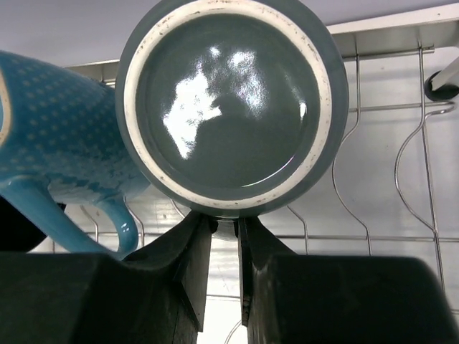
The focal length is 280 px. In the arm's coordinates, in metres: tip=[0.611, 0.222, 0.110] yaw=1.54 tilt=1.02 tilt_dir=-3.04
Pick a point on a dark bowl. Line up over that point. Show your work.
Dark bowl: at (233, 107)
Where the gripper would land: (225, 205)
Gap right in the image ≈ 0.016 m
Gap up in the image ≈ 0.035 m
Image right, in the arm's axes = (cos(yaw), sin(yaw)) = (cos(1.54), sin(1.54)) = (0.031, 1.000)
Image up, in the arm's axes = (-sin(yaw), cos(yaw)) = (-1.000, 0.031)
Move = gap right × image right + gap up × image up = 0.016 × (0.031, 1.000) + 0.035 × (-1.000, 0.031) = (-0.035, 0.017) m
New position = tip + move = (0.611, 0.222) + (-0.035, 0.017) = (0.576, 0.239) m
Length of the move = √((-0.035)² + 0.017²) = 0.039 m
Lined up already (within 0.02 m)? 0.039 ≥ 0.02, so no
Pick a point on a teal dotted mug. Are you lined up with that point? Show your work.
Teal dotted mug: at (57, 143)
Where the gripper would land: (225, 205)
Gap right in the image ≈ -0.064 m
Gap up in the image ≈ 0.026 m
Image right, in the arm's axes = (cos(yaw), sin(yaw)) = (cos(1.54), sin(1.54)) = (0.031, 1.000)
Image up, in the arm's axes = (-sin(yaw), cos(yaw)) = (-1.000, 0.031)
Move = gap right × image right + gap up × image up = -0.064 × (0.031, 1.000) + 0.026 × (-1.000, 0.031) = (-0.028, -0.063) m
New position = tip + move = (0.611, 0.222) + (-0.028, -0.063) = (0.583, 0.159) m
Length of the move = √((-0.028)² + (-0.063)²) = 0.069 m
Lined up (within 0.02 m)? 0.069 ≥ 0.02, so no
